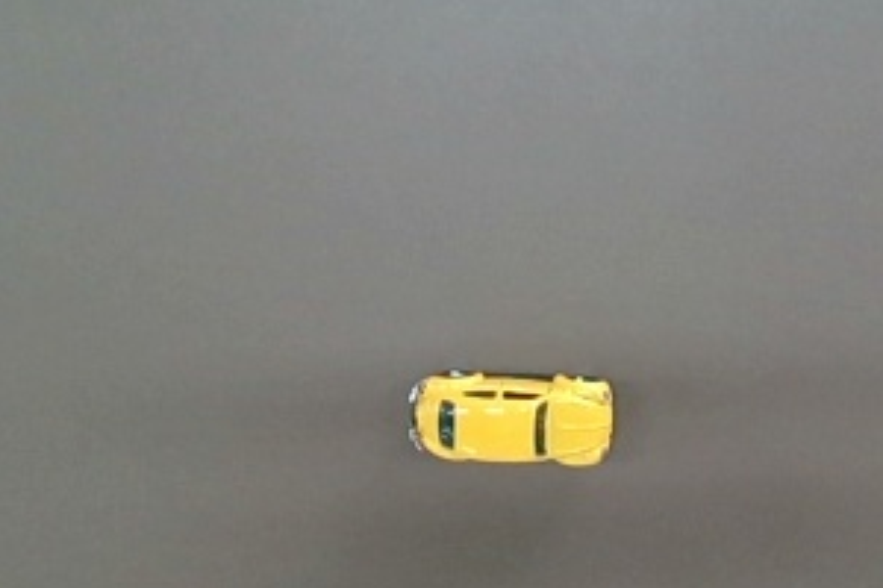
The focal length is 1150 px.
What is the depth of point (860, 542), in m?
0.640
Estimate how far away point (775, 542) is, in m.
0.641
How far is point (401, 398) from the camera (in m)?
0.632
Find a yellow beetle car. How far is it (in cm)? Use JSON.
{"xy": [466, 416], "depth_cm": 59.6}
